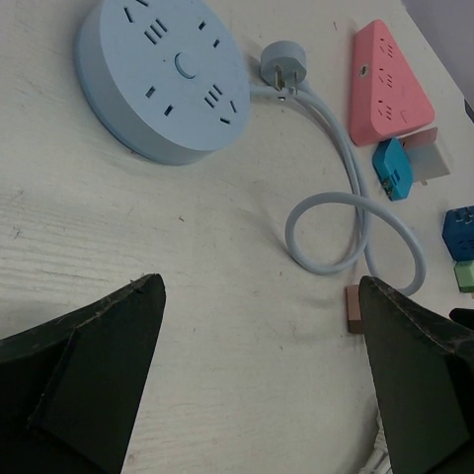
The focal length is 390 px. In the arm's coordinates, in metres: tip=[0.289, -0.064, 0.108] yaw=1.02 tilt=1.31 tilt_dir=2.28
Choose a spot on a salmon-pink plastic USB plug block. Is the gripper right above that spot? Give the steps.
Salmon-pink plastic USB plug block: at (390, 104)
Spot straight below the gripper: (135, 303)
Error right in the image ≈ 0.239 m
Error up in the image ≈ 0.230 m
Image right, in the arm's axes = (cos(yaw), sin(yaw)) = (cos(1.02), sin(1.02)) = (0.523, 0.852)
Image up, in the arm's axes = (-sin(yaw), cos(yaw)) = (-0.852, 0.523)
Move = error right × image right + error up × image up = 0.239 × (0.523, 0.852) + 0.230 × (-0.852, 0.523) = (-0.071, 0.324) m
Target = tip + move = (0.289, -0.064) + (-0.071, 0.324) = (0.218, 0.260) m
Length of the move = √((-0.071)² + 0.324²) = 0.332 m
Lined up (within 0.02 m)? 0.332 ≥ 0.02, so no
